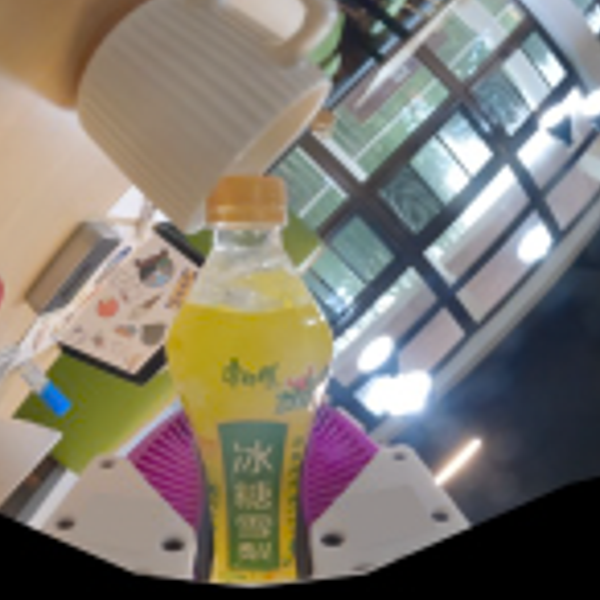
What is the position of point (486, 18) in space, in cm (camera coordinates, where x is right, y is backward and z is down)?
(203.2, -231.6, -266.6)

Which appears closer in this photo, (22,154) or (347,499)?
(347,499)

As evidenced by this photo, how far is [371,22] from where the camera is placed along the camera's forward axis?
1966mm

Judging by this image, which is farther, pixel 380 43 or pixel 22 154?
pixel 380 43

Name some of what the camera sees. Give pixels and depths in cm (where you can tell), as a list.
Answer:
- white mug [195,67]: 10.5 cm
- bottle [256,380]

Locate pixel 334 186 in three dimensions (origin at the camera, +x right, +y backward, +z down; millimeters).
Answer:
(311, -2919, -941)

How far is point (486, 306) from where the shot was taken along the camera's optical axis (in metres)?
3.112

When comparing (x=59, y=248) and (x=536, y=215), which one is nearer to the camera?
(x=59, y=248)

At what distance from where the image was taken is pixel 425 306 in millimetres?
3091

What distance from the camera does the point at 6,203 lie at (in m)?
0.130

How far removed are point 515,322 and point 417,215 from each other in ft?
4.655

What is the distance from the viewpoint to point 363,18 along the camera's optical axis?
1.981 meters

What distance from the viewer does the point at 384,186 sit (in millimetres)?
2850

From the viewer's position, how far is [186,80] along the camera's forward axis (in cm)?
10.6

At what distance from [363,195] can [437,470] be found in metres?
2.420

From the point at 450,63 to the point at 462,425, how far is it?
317.0 cm

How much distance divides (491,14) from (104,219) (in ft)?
13.271

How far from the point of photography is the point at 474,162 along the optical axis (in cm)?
279.4
